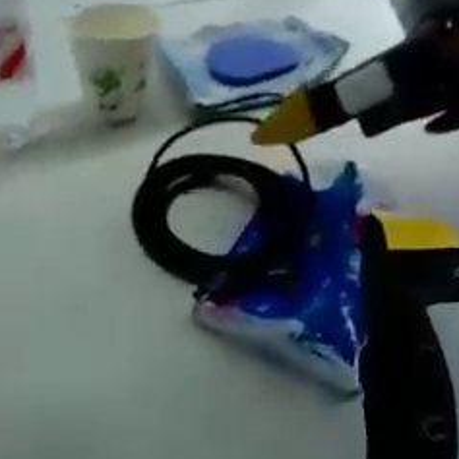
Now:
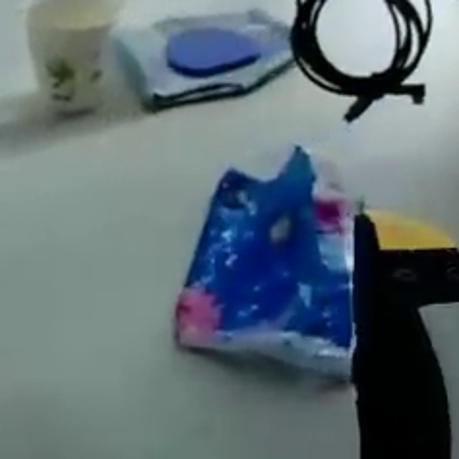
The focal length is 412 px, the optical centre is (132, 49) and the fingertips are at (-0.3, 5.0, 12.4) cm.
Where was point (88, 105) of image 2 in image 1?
[131, 115]
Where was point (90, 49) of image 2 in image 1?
[135, 59]
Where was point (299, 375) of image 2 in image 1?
[323, 381]
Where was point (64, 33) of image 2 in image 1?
[109, 43]
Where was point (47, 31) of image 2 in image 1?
[91, 41]
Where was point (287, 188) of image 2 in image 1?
[332, 201]
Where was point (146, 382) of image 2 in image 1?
[171, 385]
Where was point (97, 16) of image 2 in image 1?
[141, 26]
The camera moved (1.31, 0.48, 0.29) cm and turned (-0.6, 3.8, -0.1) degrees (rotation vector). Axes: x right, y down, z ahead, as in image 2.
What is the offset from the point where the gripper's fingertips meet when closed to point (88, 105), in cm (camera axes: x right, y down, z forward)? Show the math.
Match in image 1: (131, 115)
Lens distortion: small
With the camera's turn undone = (131, 115) rotated by (0.6, -3.8, 0.1) degrees = (104, 111)
Shift in x = 104 - 88 = 16 px
Pixels from centre = 104 - 132 = -28 px
Depth = (focal length * move right - pixels from centre * move ahead) / shift = (412 * 1.31 - (-28) * 0.29) / 16 = (539.72 - (-8.12)) / 16 = 547.84 / 16 = 34.2 cm
Right of the camera = (x - centre x) * depth / focal length = (88 - 132) * 34.2 / 412 = -3.7 cm
Down from the camera = (y - centre y) * depth / focal length = (105 - 49) * 34.2 / 412 = 4.6 cm
From the fingertips = (right, down, depth) - fingertips = (-3.7, 4.6, 34.2) - (-0.3, 5.0, 12.4) = (-3.4, -0.4, 21.8) cm
Is that point where the fingertips would close? no
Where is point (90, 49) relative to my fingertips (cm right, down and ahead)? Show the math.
Match in image 1: (135, 59)
Lens distortion: small
With the camera's turn undone = (135, 59) rotated by (0.6, -3.8, 0.1) degrees = (108, 55)
Shift in x = 108 - 90 = 18 px
Pixels from centre = 108 - 132 = -24 px
Depth = (focal length * move right - pixels from centre * move ahead) / shift = (412 * 1.31 - (-24) * 0.29) / 18 = (539.72 - (-6.96)) / 18 = 546.68 / 18 = 30.4 cm
Right of the camera = (x - centre x) * depth / focal length = (90 - 132) * 30.4 / 412 = -3.1 cm
Down from the camera = (y - centre y) * depth / focal length = (49 - 49) * 30.4 / 412 = 0.0 cm
From the fingertips = (right, down, depth) - fingertips = (-3.1, 0.0, 30.4) - (-0.3, 5.0, 12.4) = (-2.8, -5.0, 18.0) cm
Is that point where the fingertips would close? no
